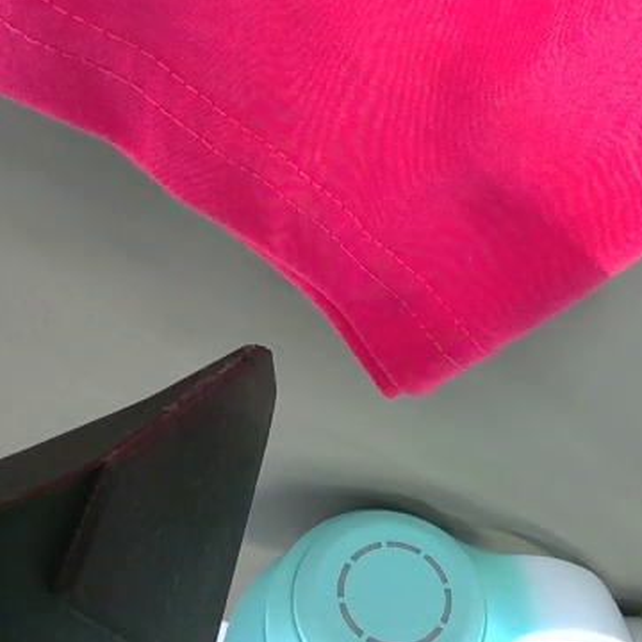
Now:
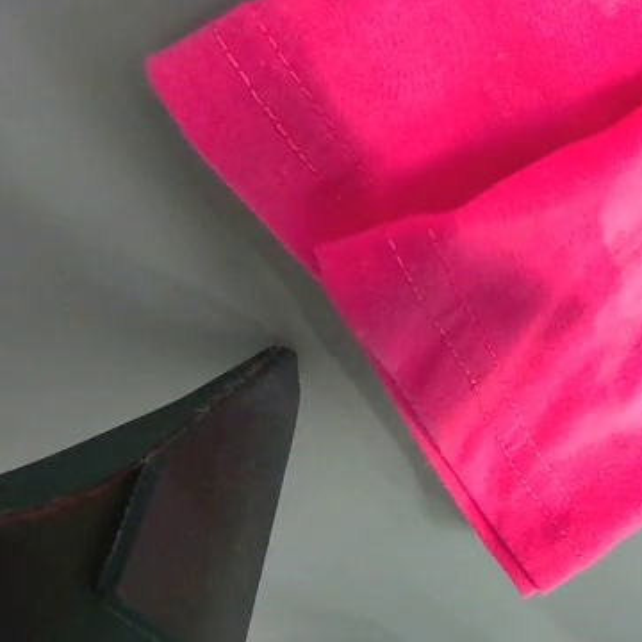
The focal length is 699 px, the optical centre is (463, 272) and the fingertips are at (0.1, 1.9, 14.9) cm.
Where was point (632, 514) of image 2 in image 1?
[517, 319]
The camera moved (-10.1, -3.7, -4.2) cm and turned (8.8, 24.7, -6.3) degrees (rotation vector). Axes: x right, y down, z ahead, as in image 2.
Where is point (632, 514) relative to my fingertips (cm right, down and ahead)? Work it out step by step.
Same point in image 1: (517, 319)
Lens distortion: small
With the camera's turn undone = (517, 319) rotated by (-8.8, -24.7, 6.3) degrees = (190, 426)
Shift in x = 190 - 632 = -442 px
Pixels from centre = 190 - 463 = -273 px
Depth = (focal length × move right - pixels from centre × move ahead) / shift = (699 × (-10.1) - (-273) × (-4.2)) / (-442) = (-7059.9 - 1146.6) / (-442) = -8206.5 / (-442) = 18.6 cm
Right of the camera = (x - centre x) × depth / focal length = (632 - 463) × 18.6 / 699 = 4.5 cm
Down from the camera = (y - centre y) × depth / focal length = (514 - 272) × 18.6 / 699 = 6.4 cm
From the fingertips = (right, down, depth) - fingertips = (4.5, 6.4, 18.6) - (0.1, 1.9, 14.9) = (4.4, 4.5, 3.7) cm
Is that point where the fingertips would close? no
